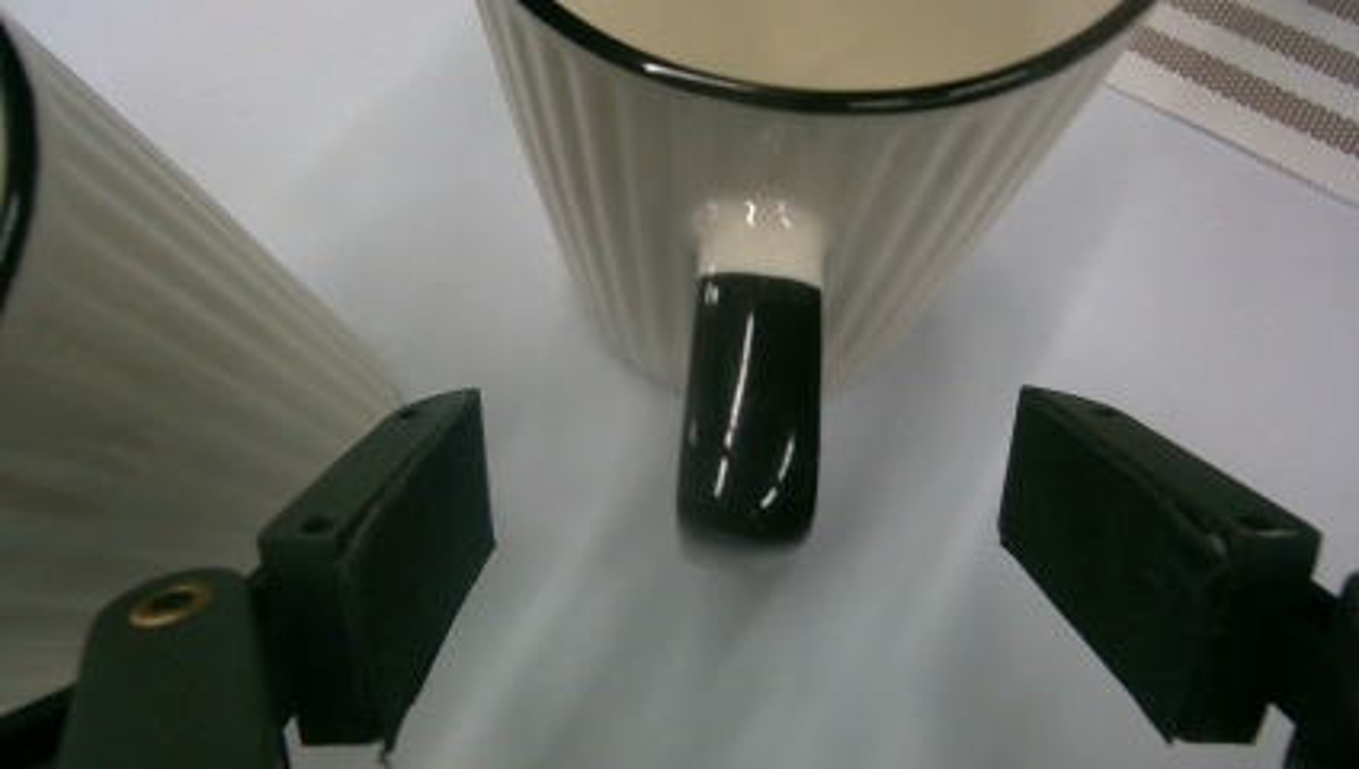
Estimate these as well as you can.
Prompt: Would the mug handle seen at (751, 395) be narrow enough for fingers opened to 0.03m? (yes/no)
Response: yes

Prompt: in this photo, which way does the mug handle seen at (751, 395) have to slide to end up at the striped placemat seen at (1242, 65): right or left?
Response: right

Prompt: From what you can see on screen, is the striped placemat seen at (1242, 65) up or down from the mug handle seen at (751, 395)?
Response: up

